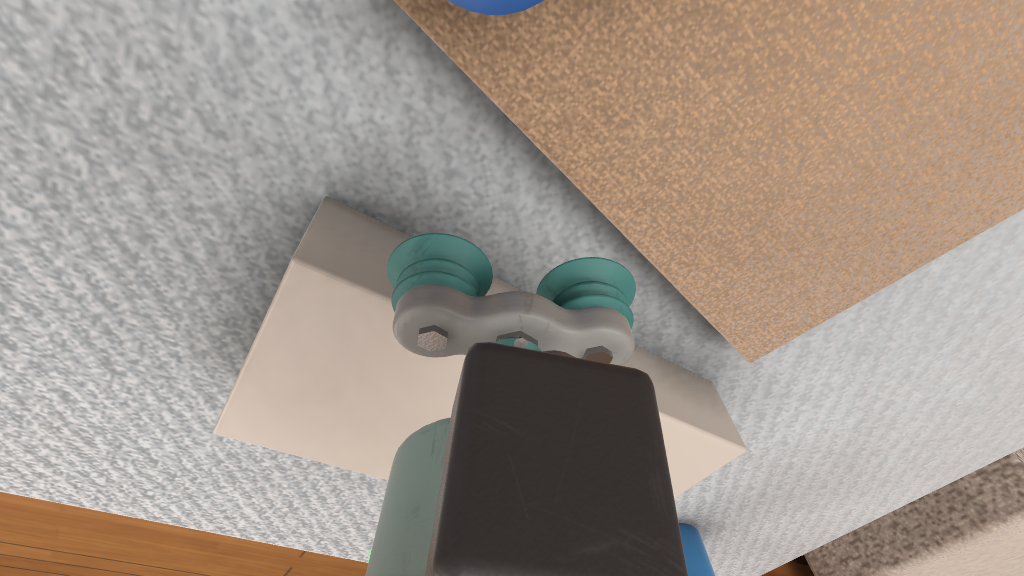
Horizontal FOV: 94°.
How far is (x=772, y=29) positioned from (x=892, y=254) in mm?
154

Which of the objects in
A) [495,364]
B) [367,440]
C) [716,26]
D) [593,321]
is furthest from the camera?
[367,440]

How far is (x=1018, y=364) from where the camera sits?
37.6 cm

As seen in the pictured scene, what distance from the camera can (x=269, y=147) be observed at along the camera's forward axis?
0.767 feet

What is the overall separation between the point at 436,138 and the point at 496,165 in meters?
0.03

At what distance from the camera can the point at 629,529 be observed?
0.06 meters

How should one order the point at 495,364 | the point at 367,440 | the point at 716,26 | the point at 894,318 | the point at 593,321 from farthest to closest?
1. the point at 894,318
2. the point at 367,440
3. the point at 716,26
4. the point at 593,321
5. the point at 495,364

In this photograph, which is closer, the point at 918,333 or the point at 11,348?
the point at 11,348

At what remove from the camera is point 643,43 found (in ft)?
0.62

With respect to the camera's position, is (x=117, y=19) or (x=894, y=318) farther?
(x=894, y=318)

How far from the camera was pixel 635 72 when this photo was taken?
0.20m

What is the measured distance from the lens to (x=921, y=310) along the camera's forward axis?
0.33 m

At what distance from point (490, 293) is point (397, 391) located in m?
0.07

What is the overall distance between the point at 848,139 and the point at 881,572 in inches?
30.50

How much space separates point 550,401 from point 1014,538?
3.023ft

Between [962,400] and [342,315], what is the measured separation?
49.5 cm

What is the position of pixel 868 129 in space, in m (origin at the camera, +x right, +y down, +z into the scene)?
(0.162, -0.072, 0.218)

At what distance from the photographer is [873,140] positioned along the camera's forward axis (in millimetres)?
222

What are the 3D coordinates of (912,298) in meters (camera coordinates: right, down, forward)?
(0.271, 0.007, 0.324)

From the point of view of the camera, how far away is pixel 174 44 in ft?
0.67

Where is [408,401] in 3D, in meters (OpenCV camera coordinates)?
(-0.057, 0.063, 0.264)

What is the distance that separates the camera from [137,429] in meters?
0.35
